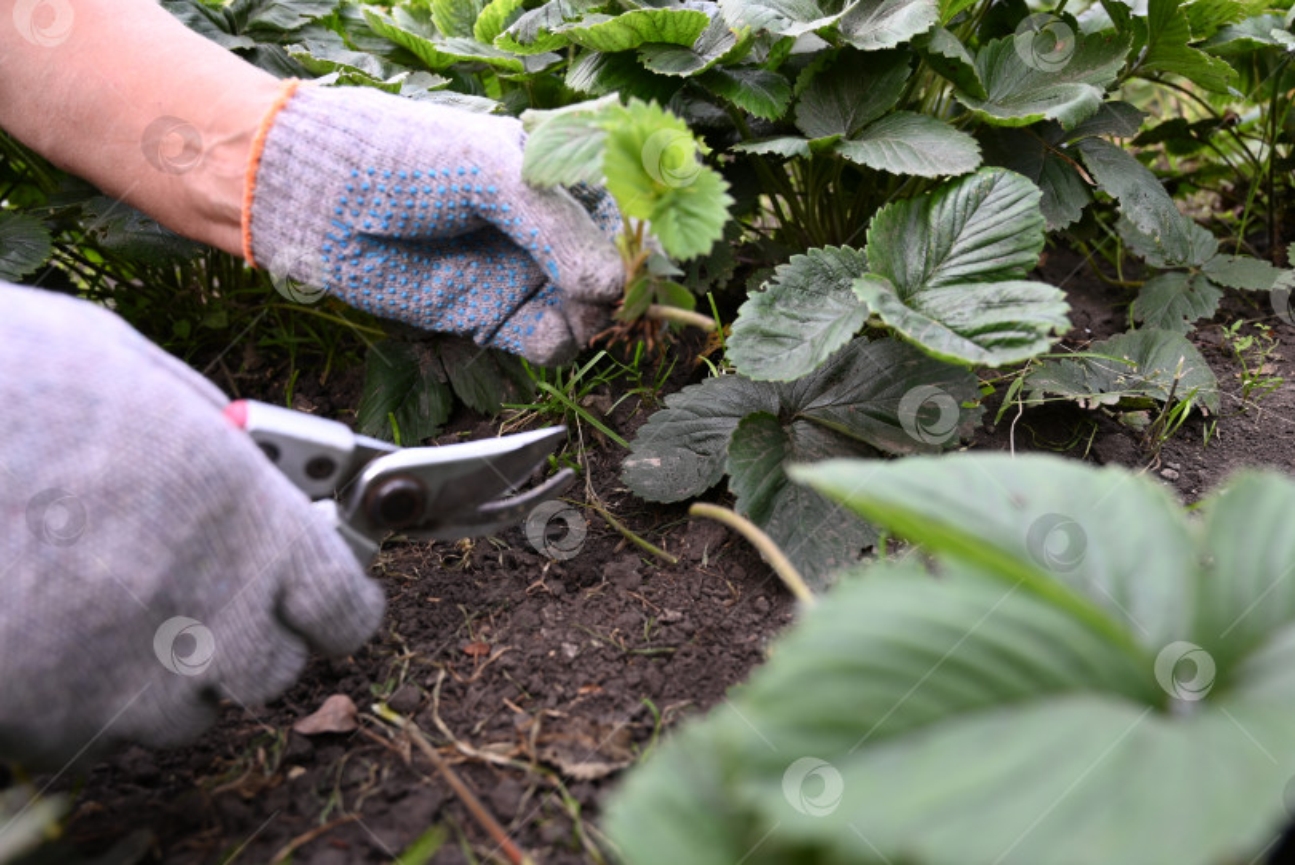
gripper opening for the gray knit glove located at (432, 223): 82 mm
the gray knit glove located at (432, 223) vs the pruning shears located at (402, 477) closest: the pruning shears
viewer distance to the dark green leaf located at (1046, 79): 546 mm
